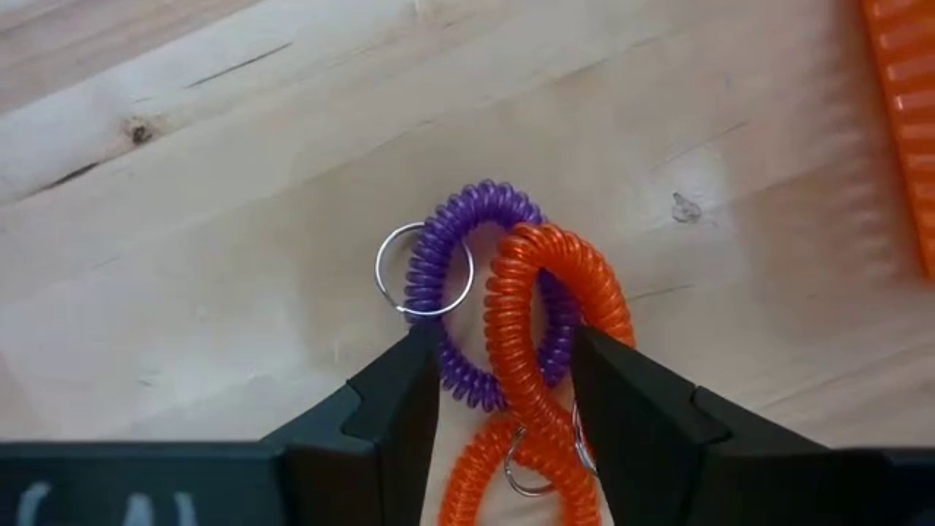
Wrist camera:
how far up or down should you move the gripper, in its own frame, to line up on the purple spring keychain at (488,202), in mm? The TCP, moving up or down in the gripper's frame to center on the purple spring keychain at (488,202), needs to go 30 mm up.
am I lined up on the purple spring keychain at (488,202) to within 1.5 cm no
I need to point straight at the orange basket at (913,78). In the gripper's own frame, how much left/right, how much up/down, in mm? To line the gripper up with the orange basket at (913,78) in its own frame, it should move 87 mm to the right and 59 mm up.
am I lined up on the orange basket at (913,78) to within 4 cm no
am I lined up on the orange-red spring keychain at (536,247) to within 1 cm no
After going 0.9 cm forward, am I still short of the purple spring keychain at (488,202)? yes
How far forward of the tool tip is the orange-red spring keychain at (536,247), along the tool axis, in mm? Approx. 12 mm.
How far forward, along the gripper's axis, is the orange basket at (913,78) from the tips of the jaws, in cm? The orange basket at (913,78) is 1.5 cm ahead.
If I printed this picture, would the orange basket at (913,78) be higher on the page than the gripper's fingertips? Yes.
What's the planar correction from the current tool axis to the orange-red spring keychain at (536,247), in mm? The gripper should go 6 mm to the right and 21 mm up.
